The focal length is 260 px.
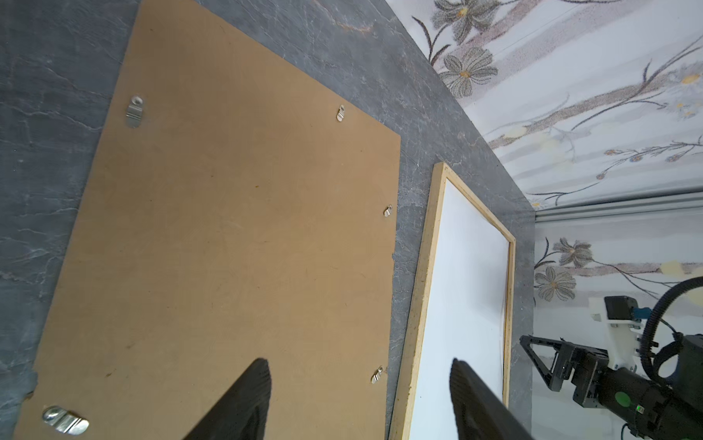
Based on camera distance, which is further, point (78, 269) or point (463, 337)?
point (463, 337)

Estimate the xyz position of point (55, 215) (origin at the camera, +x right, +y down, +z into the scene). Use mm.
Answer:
(-182, -3, 168)

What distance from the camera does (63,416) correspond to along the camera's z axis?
0.16 meters

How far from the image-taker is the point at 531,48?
447mm

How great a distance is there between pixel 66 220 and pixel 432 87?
0.50 m

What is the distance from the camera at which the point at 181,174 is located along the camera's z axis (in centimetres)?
21.1

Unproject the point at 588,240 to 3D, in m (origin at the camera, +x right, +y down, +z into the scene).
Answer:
(0.711, 0.057, 0.749)

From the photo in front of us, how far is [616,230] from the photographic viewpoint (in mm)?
711

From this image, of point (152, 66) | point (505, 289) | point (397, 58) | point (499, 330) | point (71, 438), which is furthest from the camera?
point (505, 289)

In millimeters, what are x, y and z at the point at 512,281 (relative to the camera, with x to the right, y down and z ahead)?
(386, 137, 605)

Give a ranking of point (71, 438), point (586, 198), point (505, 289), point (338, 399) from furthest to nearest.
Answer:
point (586, 198) > point (505, 289) > point (338, 399) > point (71, 438)

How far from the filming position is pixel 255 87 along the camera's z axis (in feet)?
0.84

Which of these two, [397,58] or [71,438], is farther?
[397,58]

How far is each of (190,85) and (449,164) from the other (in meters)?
0.41

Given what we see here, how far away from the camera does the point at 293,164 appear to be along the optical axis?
0.28 metres

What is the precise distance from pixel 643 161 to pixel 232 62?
88.1 centimetres

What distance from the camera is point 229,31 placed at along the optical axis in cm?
24.7

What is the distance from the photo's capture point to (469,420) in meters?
0.07

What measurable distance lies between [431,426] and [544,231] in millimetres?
753

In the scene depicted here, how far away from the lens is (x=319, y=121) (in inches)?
11.86

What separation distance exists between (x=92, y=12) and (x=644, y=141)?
2.957ft

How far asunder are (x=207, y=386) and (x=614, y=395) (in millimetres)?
471

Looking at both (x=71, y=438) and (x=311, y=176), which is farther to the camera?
(x=311, y=176)
